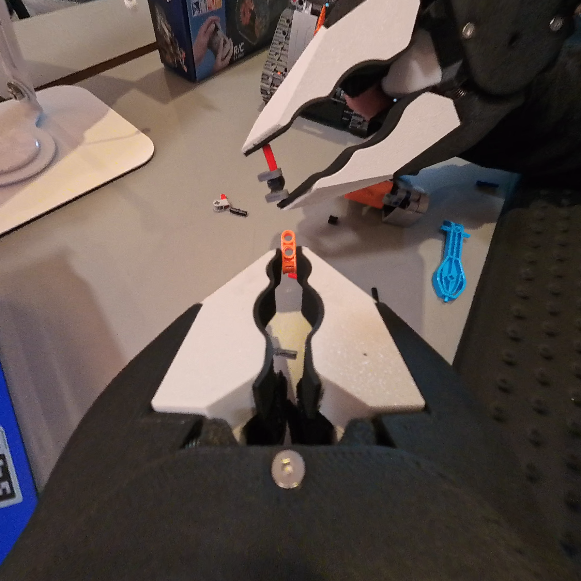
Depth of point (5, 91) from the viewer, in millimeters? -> 300
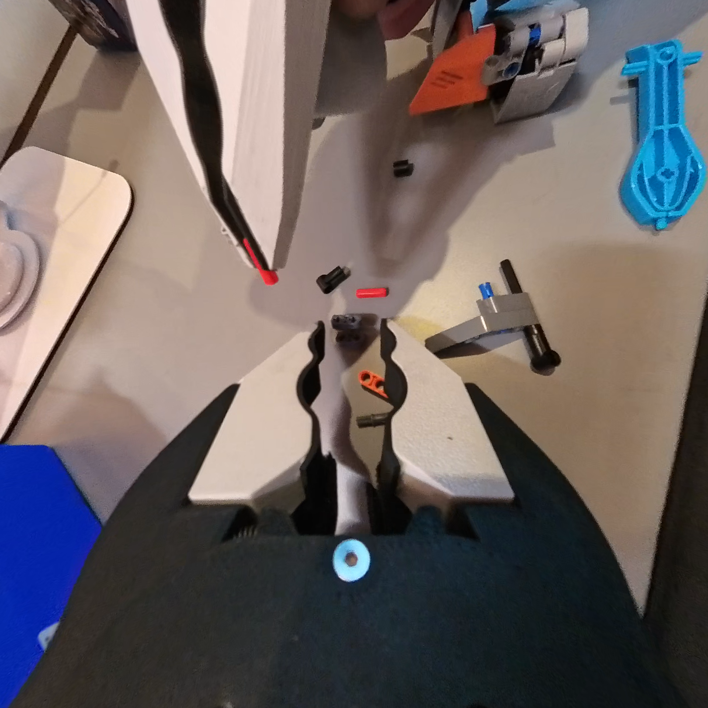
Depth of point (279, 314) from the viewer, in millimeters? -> 173
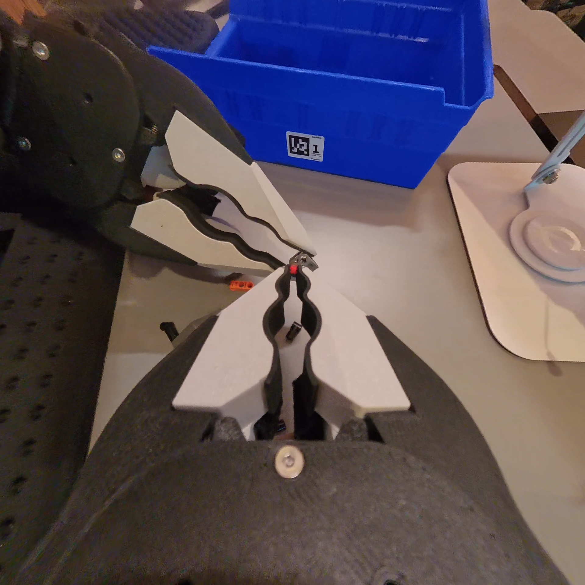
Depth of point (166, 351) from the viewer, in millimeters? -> 213
